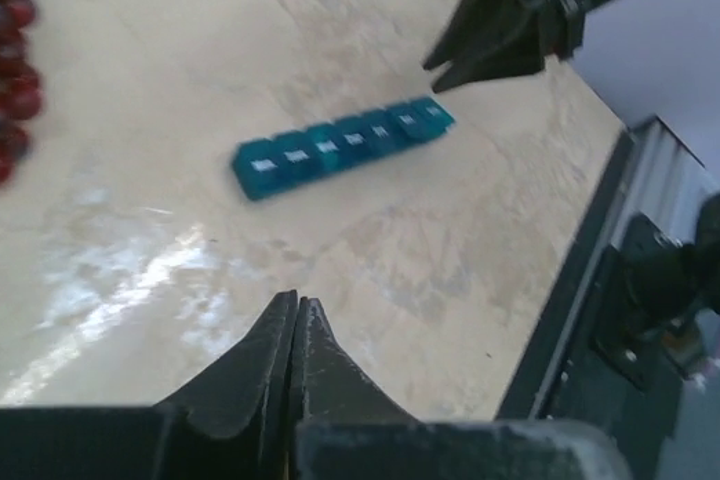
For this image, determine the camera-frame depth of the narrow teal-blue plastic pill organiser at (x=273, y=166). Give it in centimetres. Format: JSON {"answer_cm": 37.3}
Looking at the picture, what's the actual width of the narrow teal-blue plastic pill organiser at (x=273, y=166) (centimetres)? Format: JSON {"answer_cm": 4.0}
